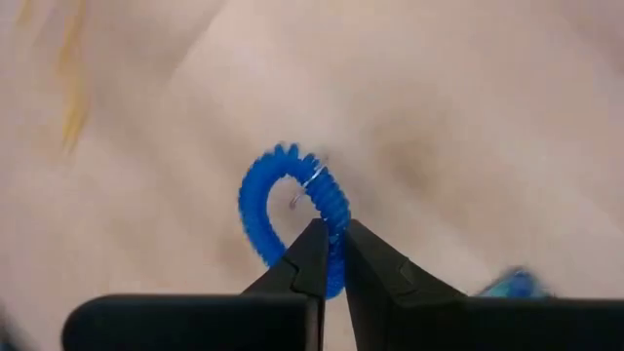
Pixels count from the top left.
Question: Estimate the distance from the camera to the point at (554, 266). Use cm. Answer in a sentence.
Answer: The distance from the camera to the point at (554, 266) comes out to 12.7 cm.

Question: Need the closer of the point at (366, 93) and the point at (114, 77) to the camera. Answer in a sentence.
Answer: Of the point at (366, 93) and the point at (114, 77), the camera is closer to the point at (366, 93).

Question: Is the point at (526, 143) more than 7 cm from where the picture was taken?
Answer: Yes

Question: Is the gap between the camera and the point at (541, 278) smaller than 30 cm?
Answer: Yes

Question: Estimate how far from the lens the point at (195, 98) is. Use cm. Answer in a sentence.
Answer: The point at (195, 98) sits 15.6 cm from the camera.

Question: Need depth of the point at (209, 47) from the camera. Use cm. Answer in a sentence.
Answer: Seen from the camera, the point at (209, 47) lies at a depth of 15.2 cm.

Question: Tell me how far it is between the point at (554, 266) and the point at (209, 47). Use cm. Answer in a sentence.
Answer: The point at (554, 266) and the point at (209, 47) sit about 18.0 cm from each other.

